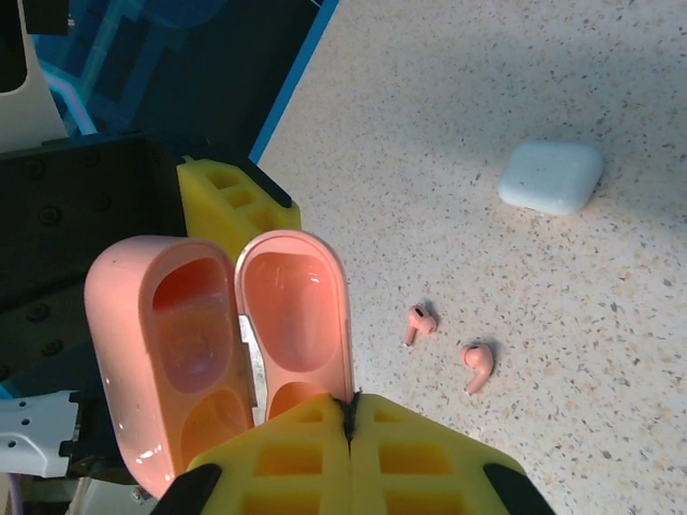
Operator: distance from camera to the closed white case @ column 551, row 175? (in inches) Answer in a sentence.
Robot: The closed white case @ column 551, row 175 sits 10 inches from the camera.
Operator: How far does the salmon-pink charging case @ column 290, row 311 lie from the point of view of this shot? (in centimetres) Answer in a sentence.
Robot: The camera sees the salmon-pink charging case @ column 290, row 311 at a depth of 9 centimetres.
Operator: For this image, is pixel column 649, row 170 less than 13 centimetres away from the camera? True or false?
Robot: false
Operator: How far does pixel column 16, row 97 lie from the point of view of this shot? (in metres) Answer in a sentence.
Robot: The distance between the lens and pixel column 16, row 97 is 0.12 metres.
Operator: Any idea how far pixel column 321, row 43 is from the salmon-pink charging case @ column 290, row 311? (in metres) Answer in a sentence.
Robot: The distance of pixel column 321, row 43 from the salmon-pink charging case @ column 290, row 311 is about 0.60 metres.
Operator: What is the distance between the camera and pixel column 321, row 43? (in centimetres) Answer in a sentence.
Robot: Along the camera's viewing axis, pixel column 321, row 43 is 59 centimetres out.
